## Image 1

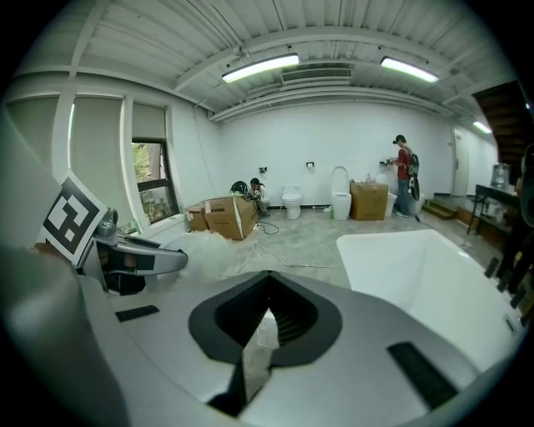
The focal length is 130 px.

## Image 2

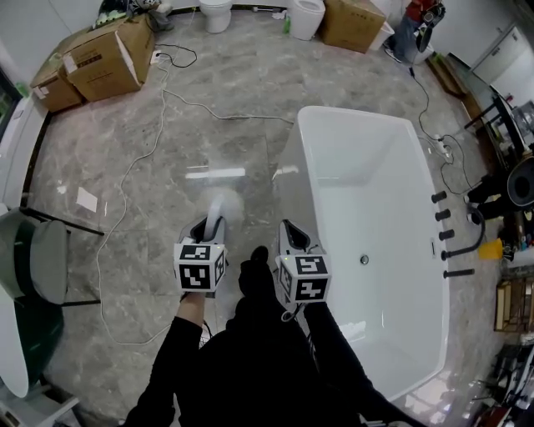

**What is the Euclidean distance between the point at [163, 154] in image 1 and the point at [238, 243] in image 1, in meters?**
2.14 metres.

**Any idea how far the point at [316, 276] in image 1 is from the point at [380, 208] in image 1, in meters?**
1.78 metres.

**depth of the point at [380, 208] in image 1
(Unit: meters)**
1.75 metres.

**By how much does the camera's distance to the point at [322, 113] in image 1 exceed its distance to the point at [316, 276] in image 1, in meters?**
1.15 metres.

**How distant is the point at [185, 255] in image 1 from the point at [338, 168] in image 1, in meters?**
2.71 metres.

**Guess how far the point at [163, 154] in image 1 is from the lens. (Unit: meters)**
1.82 metres.

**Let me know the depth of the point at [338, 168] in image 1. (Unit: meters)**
2.24 metres.

